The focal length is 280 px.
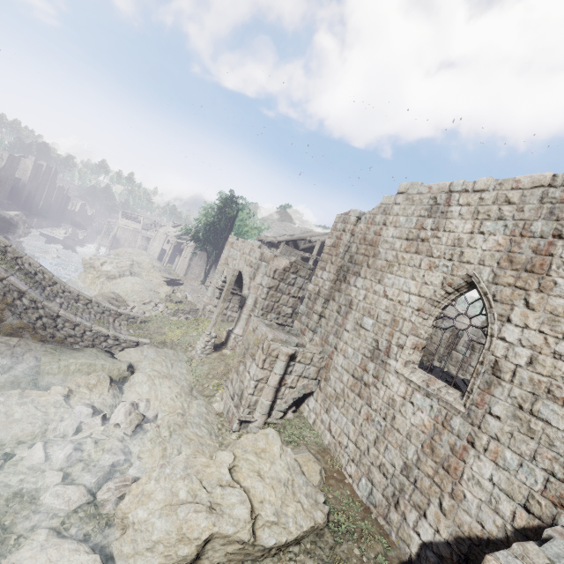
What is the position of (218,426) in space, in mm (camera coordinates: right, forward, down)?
(-2273, 10172, 5229)

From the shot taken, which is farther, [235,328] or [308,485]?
[235,328]

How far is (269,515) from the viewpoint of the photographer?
582 cm

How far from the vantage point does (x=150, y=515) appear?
5.68m

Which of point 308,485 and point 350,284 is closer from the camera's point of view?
point 308,485

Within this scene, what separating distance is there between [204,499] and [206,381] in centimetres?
716

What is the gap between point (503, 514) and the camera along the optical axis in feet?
18.4

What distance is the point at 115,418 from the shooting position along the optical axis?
30.5ft

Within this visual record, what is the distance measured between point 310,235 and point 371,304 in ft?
68.6

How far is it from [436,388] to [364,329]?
2.97 metres

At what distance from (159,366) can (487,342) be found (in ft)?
40.0

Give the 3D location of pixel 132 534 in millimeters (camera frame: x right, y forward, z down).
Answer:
(-2990, 5645, 5054)

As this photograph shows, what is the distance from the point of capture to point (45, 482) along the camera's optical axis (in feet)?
23.3

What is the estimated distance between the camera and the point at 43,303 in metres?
11.8

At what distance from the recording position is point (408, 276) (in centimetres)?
907

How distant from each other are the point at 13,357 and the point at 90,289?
16877mm

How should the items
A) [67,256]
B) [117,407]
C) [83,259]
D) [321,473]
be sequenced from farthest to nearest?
[67,256]
[83,259]
[117,407]
[321,473]

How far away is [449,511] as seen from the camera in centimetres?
631

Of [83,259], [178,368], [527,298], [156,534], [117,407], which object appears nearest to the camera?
[156,534]

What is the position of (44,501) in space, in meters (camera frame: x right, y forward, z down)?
(-5.49, 6.52, 5.09)

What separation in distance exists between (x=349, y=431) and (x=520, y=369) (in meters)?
5.13

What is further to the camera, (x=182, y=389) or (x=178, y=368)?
(x=178, y=368)

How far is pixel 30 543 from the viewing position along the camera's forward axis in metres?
5.63
